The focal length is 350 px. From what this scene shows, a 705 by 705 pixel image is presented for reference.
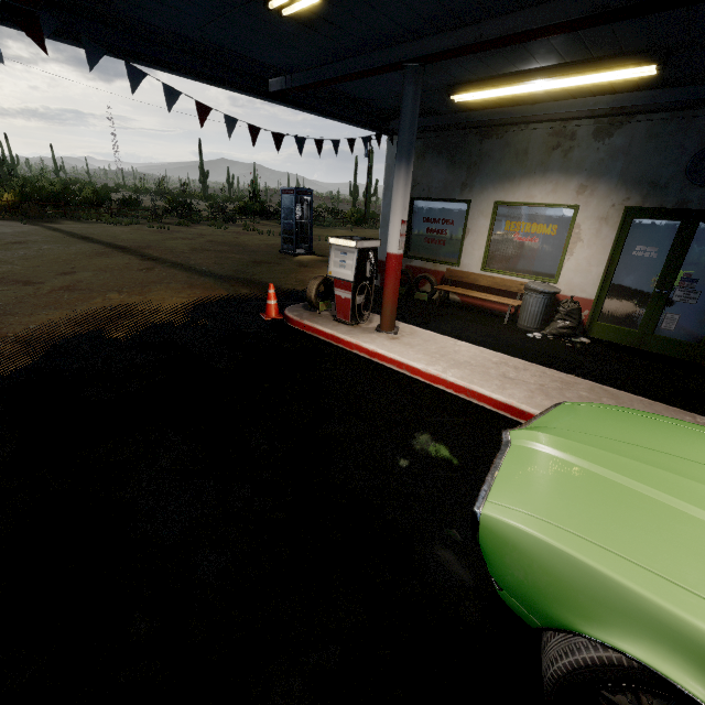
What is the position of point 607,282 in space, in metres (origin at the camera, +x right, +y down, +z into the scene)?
(5.10, -1.40, 7.05)

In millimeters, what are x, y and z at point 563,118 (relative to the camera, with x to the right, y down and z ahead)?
(3979, -4415, 6648)

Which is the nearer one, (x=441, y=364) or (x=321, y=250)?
(x=441, y=364)

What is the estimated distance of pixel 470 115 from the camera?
775 centimetres

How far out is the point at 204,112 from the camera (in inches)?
230

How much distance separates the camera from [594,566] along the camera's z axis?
1.51 meters

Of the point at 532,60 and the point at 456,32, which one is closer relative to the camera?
the point at 456,32

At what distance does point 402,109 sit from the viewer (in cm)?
507

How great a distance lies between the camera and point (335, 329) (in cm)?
629

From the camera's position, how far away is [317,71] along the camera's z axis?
18.8ft

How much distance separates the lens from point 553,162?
7105 millimetres

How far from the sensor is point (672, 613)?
1.33m

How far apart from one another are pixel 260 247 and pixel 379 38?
43.7 feet

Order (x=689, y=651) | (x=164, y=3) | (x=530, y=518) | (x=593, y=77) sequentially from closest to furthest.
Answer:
(x=689, y=651)
(x=530, y=518)
(x=164, y=3)
(x=593, y=77)

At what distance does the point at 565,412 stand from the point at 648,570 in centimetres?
148

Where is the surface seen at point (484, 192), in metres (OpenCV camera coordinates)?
(3.04, -3.70, 8.15)

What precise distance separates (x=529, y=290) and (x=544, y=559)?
6.75m

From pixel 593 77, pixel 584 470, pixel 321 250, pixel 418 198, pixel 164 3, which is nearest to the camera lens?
pixel 584 470

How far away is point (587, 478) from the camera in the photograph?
6.58 ft

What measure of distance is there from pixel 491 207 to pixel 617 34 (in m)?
3.99

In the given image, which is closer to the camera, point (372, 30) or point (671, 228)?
point (372, 30)

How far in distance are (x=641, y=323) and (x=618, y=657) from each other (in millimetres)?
7301

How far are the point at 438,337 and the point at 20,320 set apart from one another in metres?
7.48
